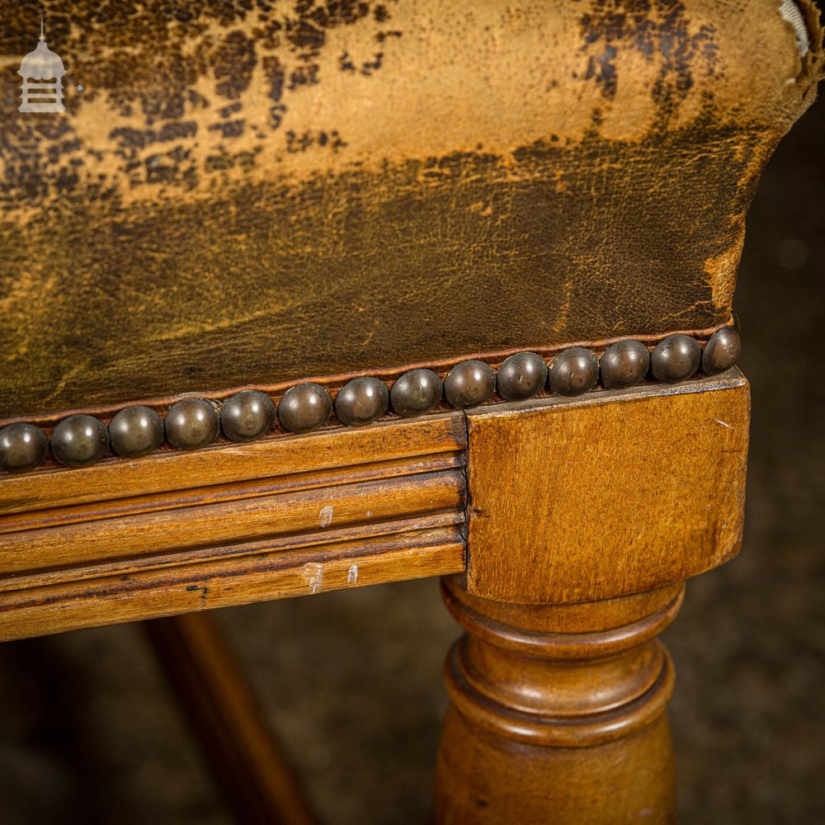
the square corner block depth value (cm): 28.7
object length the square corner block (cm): 5.4
